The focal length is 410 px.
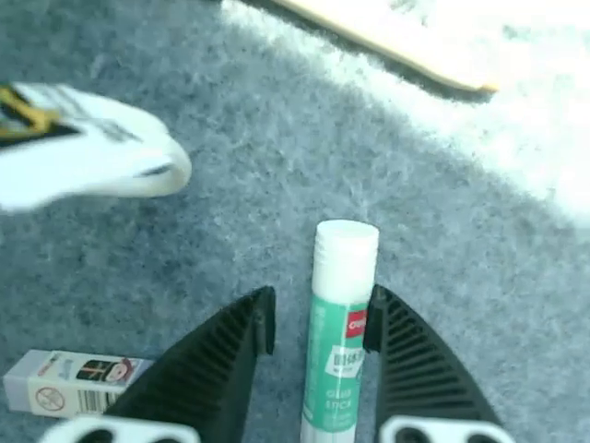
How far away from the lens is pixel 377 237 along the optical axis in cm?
13.4

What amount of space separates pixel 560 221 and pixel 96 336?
0.552 feet

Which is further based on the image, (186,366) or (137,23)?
(137,23)

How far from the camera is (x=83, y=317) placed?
151mm

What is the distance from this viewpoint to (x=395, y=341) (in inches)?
4.04

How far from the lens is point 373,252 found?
130mm

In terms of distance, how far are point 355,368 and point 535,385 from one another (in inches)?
2.89

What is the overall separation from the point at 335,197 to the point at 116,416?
0.09m

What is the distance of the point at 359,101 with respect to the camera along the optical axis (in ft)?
0.43

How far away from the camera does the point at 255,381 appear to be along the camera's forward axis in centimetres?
15.8

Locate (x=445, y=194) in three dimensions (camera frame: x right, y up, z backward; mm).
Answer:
(46, 9, -138)

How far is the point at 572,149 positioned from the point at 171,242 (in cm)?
13.5

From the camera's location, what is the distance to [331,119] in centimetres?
13.2

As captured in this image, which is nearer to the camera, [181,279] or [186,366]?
[186,366]

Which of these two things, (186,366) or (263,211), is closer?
(186,366)

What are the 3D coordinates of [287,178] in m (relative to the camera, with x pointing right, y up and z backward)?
(-0.006, 0.014, -0.137)

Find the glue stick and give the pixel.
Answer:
(343, 254)

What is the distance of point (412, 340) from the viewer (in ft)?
0.34
